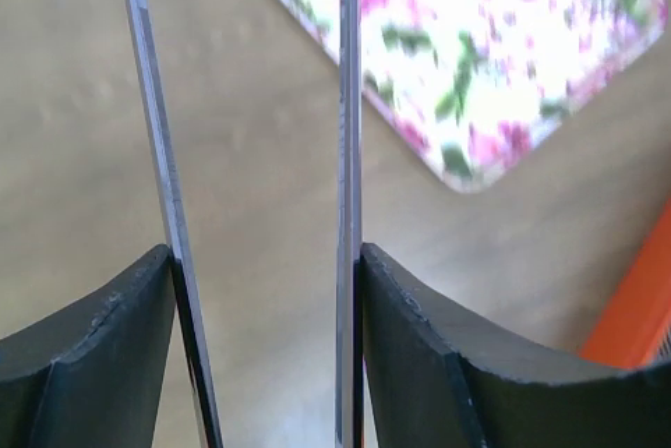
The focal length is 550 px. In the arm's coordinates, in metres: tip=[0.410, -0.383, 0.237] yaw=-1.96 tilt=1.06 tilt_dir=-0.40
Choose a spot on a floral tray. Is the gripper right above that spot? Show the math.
Floral tray: pixel (476, 7)
Going straight down, the gripper lands at: (264, 275)
Error right in the picture ≈ 0.155 m
Error up in the picture ≈ 0.191 m
Picture right, in the arm's axes = (cos(yaw), sin(yaw)) = (cos(-1.96), sin(-1.96)) = (-0.379, -0.925)
Picture up, in the arm's axes = (-sin(yaw), cos(yaw)) = (0.925, -0.379)
Move = error right * picture right + error up * picture up = 0.155 * (-0.379, -0.925) + 0.191 * (0.925, -0.379) = (0.118, -0.216) m
Goal = tip + move = (0.410, -0.383) + (0.118, -0.216) = (0.528, -0.599) m
Length of the move = sqrt(0.118^2 + (-0.216)^2) = 0.246 m
Lined up (within 0.02 m)? 0.246 >= 0.02, so no
